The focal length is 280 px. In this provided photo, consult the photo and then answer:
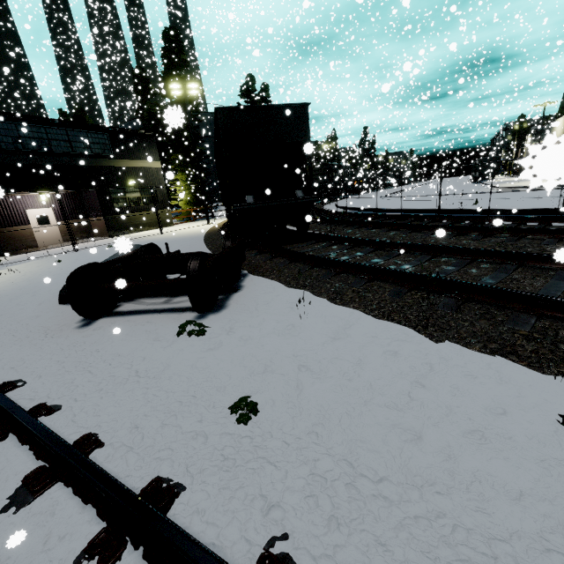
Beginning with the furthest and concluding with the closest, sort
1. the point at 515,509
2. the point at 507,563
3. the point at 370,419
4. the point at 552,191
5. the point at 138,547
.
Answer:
the point at 552,191 > the point at 370,419 > the point at 515,509 > the point at 138,547 > the point at 507,563

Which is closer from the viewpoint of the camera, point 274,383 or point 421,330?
point 274,383

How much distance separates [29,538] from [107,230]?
23.3 m

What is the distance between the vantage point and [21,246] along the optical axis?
1844cm

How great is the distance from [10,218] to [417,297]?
23986 mm

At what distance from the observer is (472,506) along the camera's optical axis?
1587 millimetres

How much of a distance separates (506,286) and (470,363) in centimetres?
227

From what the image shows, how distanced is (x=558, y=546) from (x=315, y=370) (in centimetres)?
190

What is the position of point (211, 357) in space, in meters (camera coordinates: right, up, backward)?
(-0.85, -0.91, -3.41)

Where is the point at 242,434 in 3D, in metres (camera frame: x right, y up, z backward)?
(-0.31, -1.20, -2.22)

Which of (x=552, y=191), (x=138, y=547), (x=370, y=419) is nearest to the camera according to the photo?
(x=138, y=547)

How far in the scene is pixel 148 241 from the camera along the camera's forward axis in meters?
15.9

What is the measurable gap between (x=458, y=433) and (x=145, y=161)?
27006 mm

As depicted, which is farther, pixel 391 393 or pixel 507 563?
pixel 391 393

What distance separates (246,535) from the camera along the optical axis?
1460 mm

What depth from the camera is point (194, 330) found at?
399cm

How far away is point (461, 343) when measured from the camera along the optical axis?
10.3 ft

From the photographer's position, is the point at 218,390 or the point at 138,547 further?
the point at 218,390

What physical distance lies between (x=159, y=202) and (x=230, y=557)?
26.8 metres

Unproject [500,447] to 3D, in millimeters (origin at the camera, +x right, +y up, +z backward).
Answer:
(1488, -1123, -1916)

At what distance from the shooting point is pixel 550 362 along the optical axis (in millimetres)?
2645

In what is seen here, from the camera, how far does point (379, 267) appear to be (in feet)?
16.5

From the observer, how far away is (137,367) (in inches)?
133
